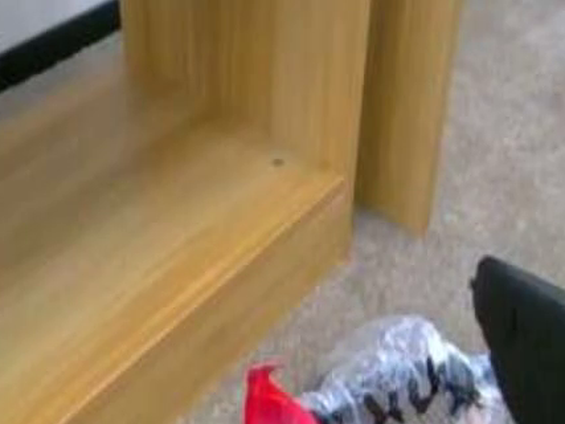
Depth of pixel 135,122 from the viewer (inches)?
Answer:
33.1
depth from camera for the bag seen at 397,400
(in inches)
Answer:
12.0
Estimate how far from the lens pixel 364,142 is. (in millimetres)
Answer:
841
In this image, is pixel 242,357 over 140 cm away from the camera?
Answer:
no
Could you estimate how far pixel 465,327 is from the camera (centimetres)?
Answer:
75.3
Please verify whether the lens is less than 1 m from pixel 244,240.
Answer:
yes
